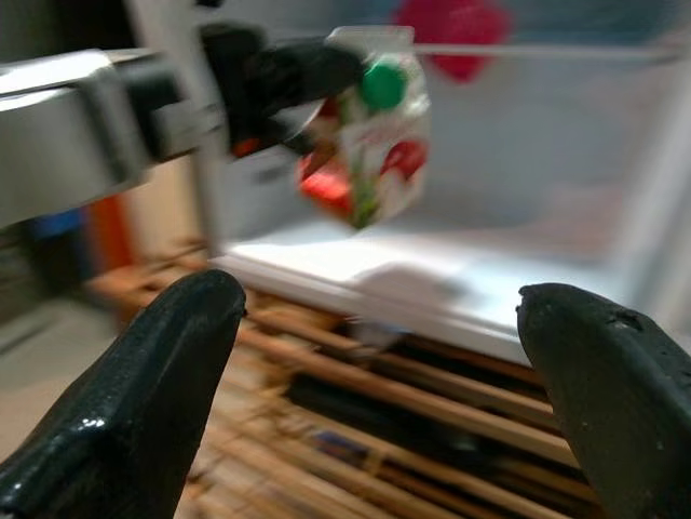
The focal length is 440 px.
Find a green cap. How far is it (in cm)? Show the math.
Pixel: (382, 85)
Edges: (379, 109), (386, 63)
Span in the image = sqrt((386 - 379)^2 + (109 - 63)^2) = 47 px
Real span: about 2.9 cm
Distance = focal length * real span / span in the image = 440 * 2.9 / 47 = 27.1 cm
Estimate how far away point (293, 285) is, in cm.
42.4
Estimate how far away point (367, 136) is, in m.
0.29
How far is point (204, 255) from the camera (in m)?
0.46
